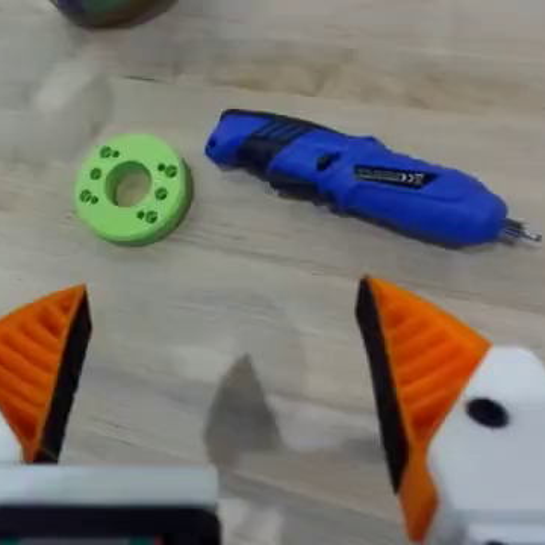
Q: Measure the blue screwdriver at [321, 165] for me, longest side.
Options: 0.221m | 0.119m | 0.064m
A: 0.221m
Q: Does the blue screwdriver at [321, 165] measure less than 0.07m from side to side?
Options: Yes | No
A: Yes
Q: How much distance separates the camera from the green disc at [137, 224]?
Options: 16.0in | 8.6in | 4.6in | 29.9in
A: 16.0in
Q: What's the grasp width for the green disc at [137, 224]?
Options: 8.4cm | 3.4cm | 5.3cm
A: 8.4cm
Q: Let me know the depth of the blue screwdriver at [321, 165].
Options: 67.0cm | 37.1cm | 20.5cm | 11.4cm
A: 37.1cm
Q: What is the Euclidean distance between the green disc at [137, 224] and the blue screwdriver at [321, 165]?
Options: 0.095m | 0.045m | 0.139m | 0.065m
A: 0.139m
